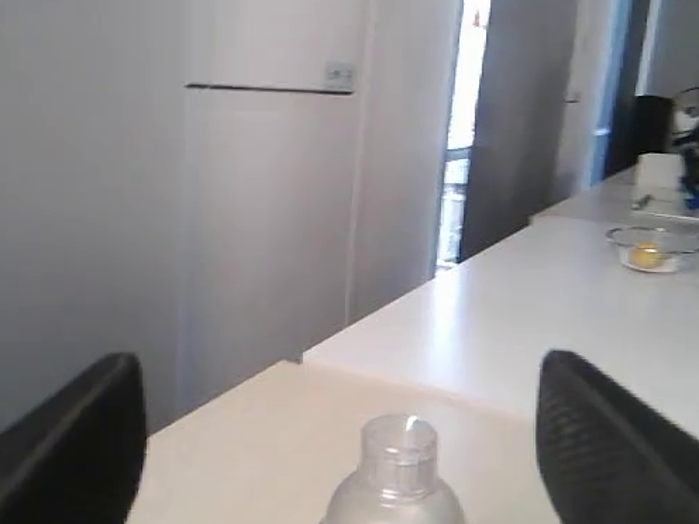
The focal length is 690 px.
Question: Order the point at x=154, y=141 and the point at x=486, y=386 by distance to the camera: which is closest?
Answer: The point at x=486, y=386.

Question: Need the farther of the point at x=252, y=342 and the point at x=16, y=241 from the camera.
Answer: The point at x=252, y=342.

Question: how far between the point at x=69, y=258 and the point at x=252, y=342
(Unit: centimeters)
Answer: 62.5 cm.

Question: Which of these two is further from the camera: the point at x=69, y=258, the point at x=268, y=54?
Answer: The point at x=268, y=54.

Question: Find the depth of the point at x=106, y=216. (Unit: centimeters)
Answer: 113.6 cm.

